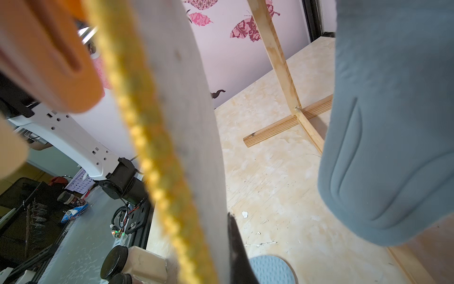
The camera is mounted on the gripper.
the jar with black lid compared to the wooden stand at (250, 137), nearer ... jar with black lid
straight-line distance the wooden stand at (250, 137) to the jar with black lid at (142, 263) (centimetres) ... 31.1
